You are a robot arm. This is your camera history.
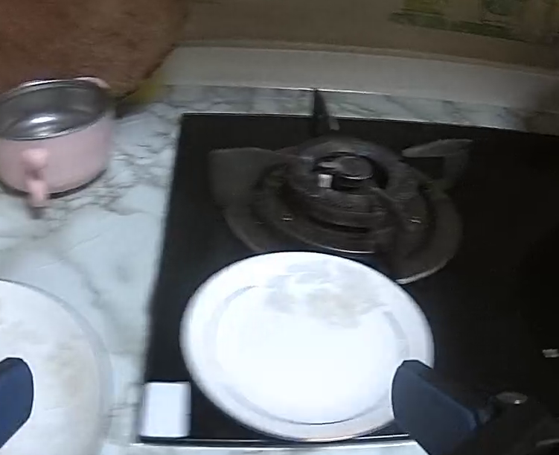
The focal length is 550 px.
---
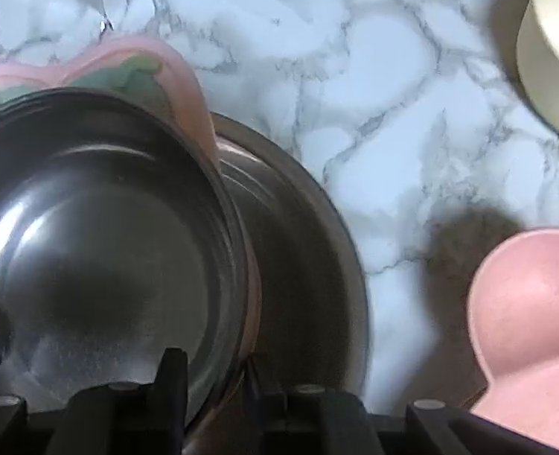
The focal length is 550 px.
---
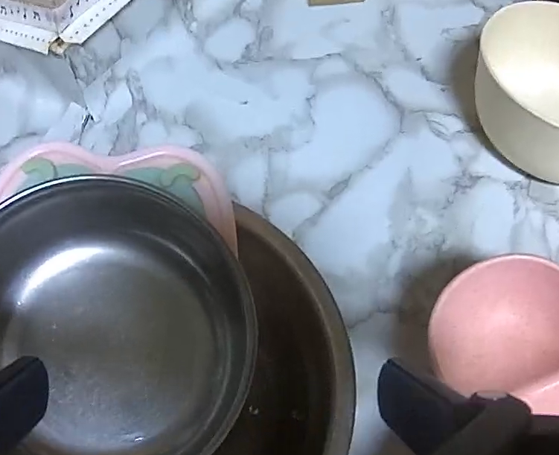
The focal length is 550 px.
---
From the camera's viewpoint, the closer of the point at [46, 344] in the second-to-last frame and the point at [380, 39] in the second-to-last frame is the point at [46, 344] in the second-to-last frame.
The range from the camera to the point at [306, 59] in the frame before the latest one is 31.2 cm.
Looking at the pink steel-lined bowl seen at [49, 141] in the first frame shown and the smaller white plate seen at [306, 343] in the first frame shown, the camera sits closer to the smaller white plate.
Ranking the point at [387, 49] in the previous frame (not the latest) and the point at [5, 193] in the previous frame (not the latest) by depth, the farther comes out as the point at [387, 49] in the previous frame (not the latest).
